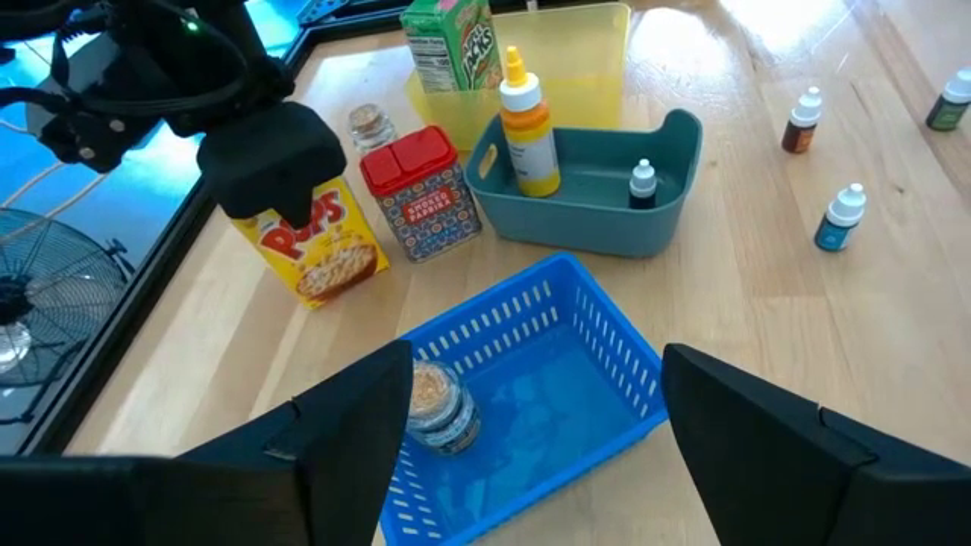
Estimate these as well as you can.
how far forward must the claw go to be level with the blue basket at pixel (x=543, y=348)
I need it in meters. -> 0.187
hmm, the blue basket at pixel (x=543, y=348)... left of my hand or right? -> right
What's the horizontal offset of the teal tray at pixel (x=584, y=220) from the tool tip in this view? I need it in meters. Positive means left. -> -0.051
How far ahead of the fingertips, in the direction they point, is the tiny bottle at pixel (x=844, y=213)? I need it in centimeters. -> 19.3
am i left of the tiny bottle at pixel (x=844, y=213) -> Yes
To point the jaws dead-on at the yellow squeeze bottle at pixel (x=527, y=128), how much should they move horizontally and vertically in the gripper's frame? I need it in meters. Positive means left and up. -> -0.015, 0.036
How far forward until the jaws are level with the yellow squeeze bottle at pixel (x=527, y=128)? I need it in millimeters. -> 267
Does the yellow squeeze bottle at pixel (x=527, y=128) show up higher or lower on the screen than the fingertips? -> Higher
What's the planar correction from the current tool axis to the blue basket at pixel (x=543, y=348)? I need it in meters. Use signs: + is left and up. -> -0.024, -0.096
